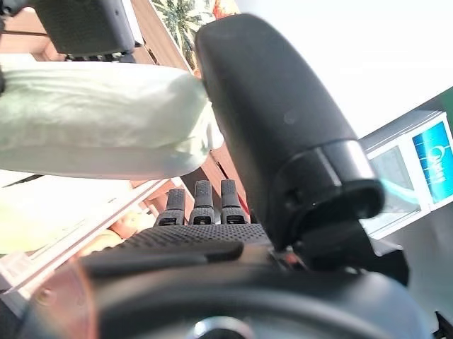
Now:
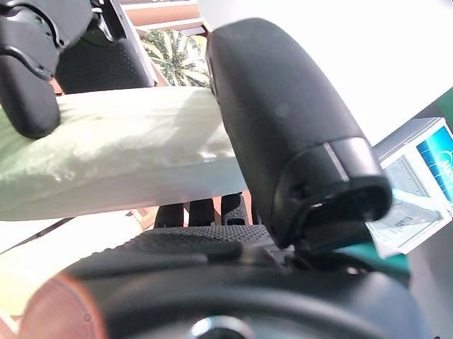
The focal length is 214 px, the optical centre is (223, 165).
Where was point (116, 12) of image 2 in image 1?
out of view
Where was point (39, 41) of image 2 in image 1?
out of view
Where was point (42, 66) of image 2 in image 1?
out of view
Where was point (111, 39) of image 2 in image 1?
out of view
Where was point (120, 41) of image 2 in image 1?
out of view
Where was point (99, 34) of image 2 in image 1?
out of view
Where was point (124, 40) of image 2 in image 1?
out of view
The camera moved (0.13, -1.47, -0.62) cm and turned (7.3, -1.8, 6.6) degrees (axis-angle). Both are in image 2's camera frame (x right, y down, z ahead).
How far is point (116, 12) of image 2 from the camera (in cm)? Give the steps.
Same point in image 1: out of view, so can't triangulate
Depth ≈ 17.8 cm
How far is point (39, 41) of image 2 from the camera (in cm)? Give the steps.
Same point in image 1: out of view, so can't triangulate
Depth ≈ 10.8 cm
